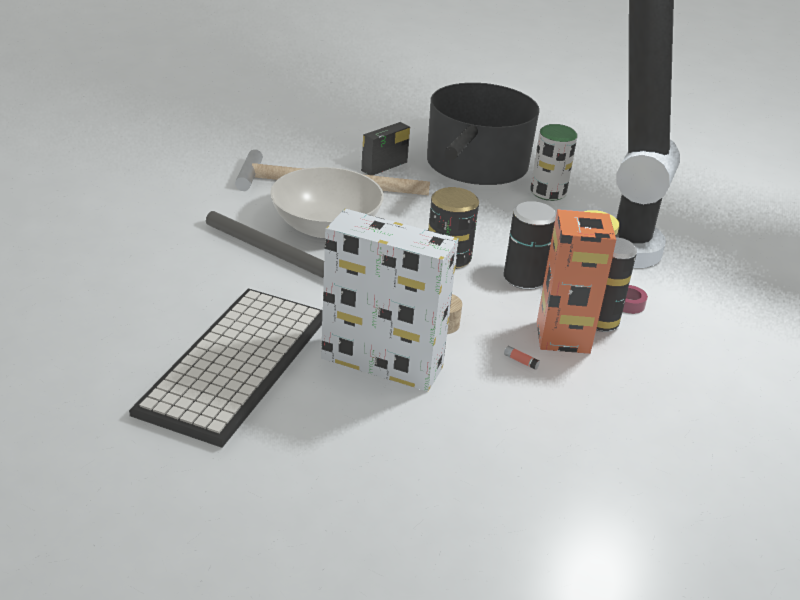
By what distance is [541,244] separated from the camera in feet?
4.871

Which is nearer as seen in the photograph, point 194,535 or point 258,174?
point 194,535

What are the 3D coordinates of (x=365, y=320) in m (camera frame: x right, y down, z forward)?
(-0.045, 0.027, 1.291)

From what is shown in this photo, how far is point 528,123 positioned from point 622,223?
28.6cm

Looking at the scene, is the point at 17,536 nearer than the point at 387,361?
Yes

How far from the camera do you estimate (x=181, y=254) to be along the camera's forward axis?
154.5 cm

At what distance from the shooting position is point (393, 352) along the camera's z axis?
130.1 cm

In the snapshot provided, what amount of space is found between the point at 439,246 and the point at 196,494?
16.16 inches

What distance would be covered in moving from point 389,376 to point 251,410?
0.626 ft

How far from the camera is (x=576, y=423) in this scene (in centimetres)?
128.4

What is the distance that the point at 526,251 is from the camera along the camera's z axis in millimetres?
1491

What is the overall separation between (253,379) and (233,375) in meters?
0.028

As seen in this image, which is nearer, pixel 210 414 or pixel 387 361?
pixel 210 414

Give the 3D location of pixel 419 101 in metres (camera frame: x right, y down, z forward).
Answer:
(0.041, -0.417, 2.095)

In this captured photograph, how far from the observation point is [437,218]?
152.2 centimetres

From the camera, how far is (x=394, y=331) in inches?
50.48

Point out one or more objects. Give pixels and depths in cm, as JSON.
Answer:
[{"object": "can", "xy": [529, 244], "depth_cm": 148.4}, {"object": "box", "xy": [387, 298], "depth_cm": 125.9}]

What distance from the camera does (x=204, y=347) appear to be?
1.331m
